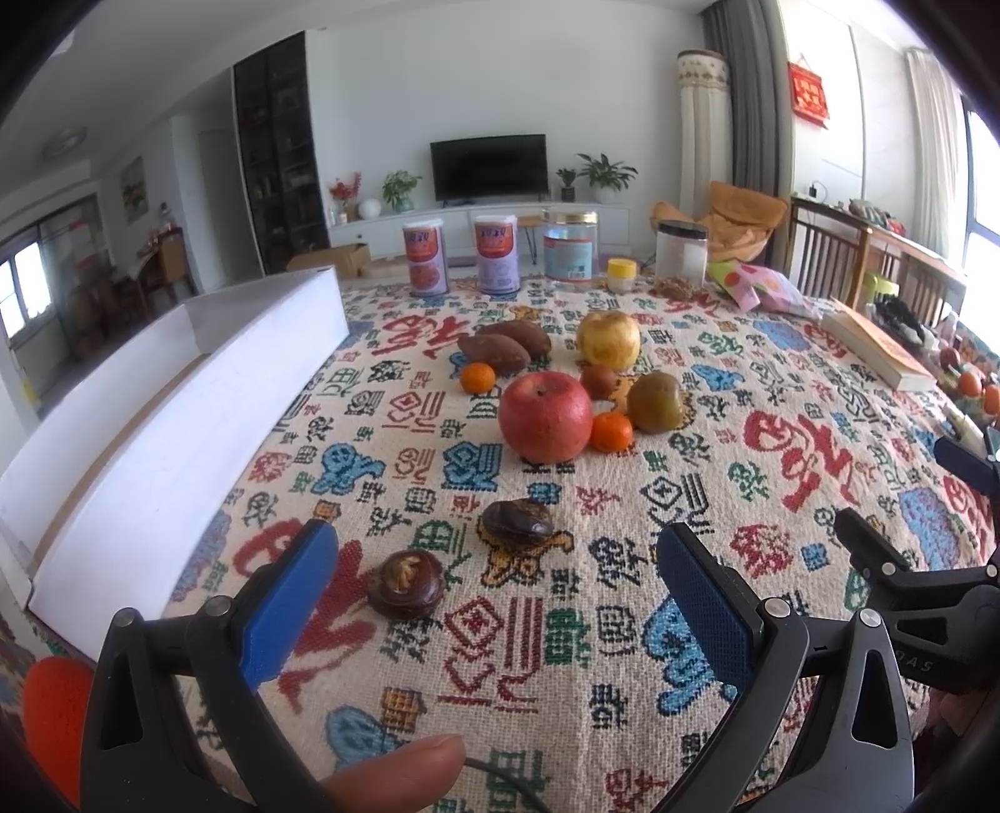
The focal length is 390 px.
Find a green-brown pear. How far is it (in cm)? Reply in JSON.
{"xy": [654, 402], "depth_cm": 27.3}
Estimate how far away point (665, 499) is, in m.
0.238
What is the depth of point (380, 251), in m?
2.781
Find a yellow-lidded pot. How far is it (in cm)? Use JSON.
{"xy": [622, 276], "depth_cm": 53.9}
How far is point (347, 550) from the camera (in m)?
0.223
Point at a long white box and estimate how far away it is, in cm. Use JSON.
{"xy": [189, 399], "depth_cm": 21.9}
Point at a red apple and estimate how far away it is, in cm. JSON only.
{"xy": [545, 418], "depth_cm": 24.4}
